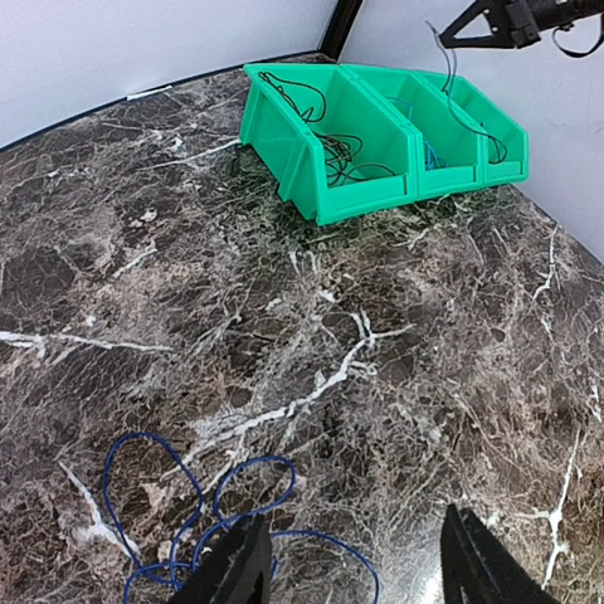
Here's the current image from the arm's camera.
the green plastic bin at (286, 141) distance from fingertips:
34 centimetres.
